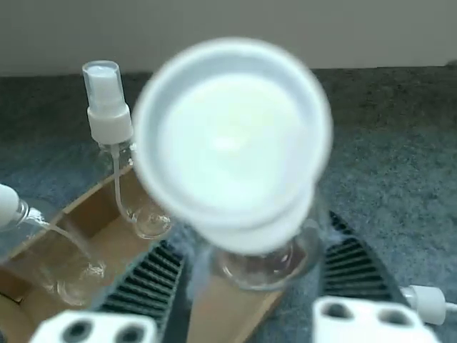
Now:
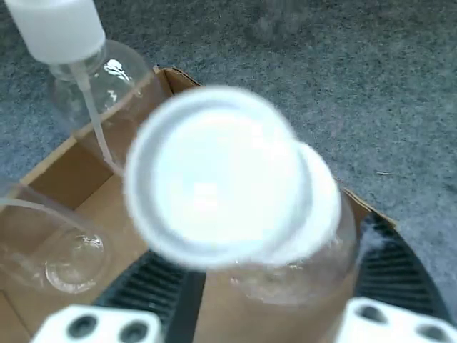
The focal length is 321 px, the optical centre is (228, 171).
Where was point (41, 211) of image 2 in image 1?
[66, 238]
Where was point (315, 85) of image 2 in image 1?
hidden
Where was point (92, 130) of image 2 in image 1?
[113, 179]
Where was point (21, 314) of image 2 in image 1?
[37, 319]
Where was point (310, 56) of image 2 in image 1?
hidden
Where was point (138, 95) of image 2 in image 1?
hidden
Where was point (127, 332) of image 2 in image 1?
on the gripper
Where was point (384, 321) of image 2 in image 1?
on the gripper
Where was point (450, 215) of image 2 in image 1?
hidden
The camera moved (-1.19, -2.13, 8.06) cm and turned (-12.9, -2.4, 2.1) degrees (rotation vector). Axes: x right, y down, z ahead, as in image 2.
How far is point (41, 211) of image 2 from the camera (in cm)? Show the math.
Same point in image 1: (66, 238)
Lens distortion: small
Without the rotation = (66, 238) rotated by (12.9, 2.4, -2.1) degrees = (87, 170)
Shift in x = 87 - 41 = 46 px
Pixels from centre = 87 - 228 = -141 px
Depth = (focal length * move right - pixels from centre * move ahead) / shift = (321 * (-1.19) - (-141) * 8.06) / 46 = (-381.99 - (-1136.46)) / 46 = 754.47 / 46 = 16.4 cm
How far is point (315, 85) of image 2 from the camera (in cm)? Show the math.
Same point in image 1: hidden, so can't triangulate
Depth ~ 21.3 cm
